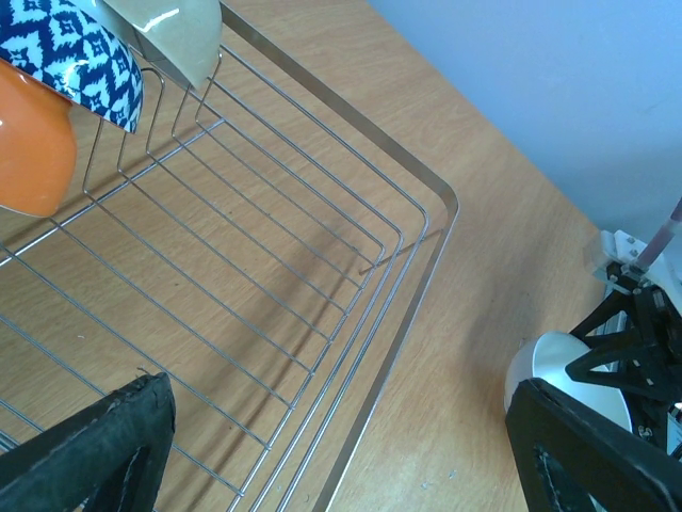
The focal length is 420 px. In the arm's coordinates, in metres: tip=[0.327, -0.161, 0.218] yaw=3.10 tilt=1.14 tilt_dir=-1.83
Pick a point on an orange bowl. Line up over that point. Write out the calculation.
Orange bowl: at (36, 132)
Spot straight below the gripper: (186, 495)
Error right in the image ≈ -0.122 m
Error up in the image ≈ 0.134 m
Image right, in the arm's axes = (cos(yaw), sin(yaw)) = (cos(3.10), sin(3.10)) = (-0.999, 0.042)
Image up, in the arm's axes = (-sin(yaw), cos(yaw)) = (-0.042, -0.999)
Move = error right × image right + error up × image up = -0.122 × (-0.999, 0.042) + 0.134 × (-0.042, -0.999) = (0.116, -0.139) m
New position = tip + move = (0.327, -0.161) + (0.116, -0.139) = (0.443, -0.300) m
Distance to move = √(0.116² + (-0.139)²) = 0.181 m
Lined up to begin with (within 0.02 m)? 0.181 ≥ 0.02, so no
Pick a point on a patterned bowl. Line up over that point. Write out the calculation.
Patterned bowl: at (50, 40)
Spot straight below the gripper: (186, 495)
Error right in the image ≈ -0.126 m
Error up in the image ≈ 0.166 m
Image right, in the arm's axes = (cos(yaw), sin(yaw)) = (cos(3.10), sin(3.10)) = (-0.999, 0.042)
Image up, in the arm's axes = (-sin(yaw), cos(yaw)) = (-0.042, -0.999)
Move = error right × image right + error up × image up = -0.126 × (-0.999, 0.042) + 0.166 × (-0.042, -0.999) = (0.119, -0.171) m
New position = tip + move = (0.327, -0.161) + (0.119, -0.171) = (0.446, -0.332) m
Distance to move = √(0.119² + (-0.171)²) = 0.208 m
Lined up to begin with (within 0.02 m)? 0.208 ≥ 0.02, so no
